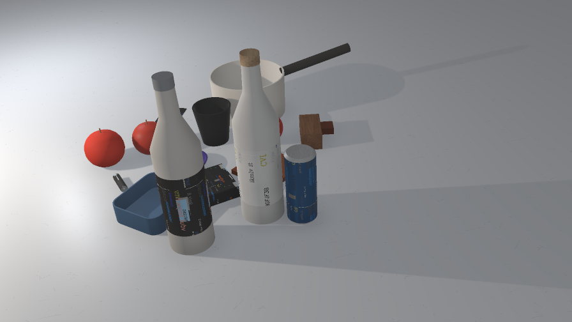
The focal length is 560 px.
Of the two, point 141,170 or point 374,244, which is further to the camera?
point 141,170

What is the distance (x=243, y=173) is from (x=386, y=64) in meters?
0.73

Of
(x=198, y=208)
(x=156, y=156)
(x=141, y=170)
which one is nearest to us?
(x=156, y=156)

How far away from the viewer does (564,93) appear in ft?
4.29

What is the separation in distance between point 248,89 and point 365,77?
652 millimetres

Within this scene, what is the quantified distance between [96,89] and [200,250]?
2.394 ft

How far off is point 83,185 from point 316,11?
42.78 inches

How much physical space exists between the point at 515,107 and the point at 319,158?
489mm

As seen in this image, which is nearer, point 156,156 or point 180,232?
point 156,156

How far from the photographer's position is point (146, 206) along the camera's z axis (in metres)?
1.02

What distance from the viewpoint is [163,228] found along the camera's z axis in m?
0.95

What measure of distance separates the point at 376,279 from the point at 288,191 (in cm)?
20.5

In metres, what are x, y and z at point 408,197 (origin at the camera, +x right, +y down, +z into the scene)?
(0.222, 0.066, 1.005)

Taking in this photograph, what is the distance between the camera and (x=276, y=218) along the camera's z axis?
96.4 cm

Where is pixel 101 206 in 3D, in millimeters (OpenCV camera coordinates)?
(-340, 84, 1026)

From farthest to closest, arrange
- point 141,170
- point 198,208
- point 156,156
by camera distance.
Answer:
point 141,170
point 198,208
point 156,156

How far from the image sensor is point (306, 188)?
911 millimetres

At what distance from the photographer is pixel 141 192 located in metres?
1.04

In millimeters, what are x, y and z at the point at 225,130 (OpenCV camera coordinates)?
(-127, -65, 1171)

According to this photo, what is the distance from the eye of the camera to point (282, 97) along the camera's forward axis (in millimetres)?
1259

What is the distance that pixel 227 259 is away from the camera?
0.89 m

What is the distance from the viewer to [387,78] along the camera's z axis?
1.42m

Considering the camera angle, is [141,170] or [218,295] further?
[141,170]
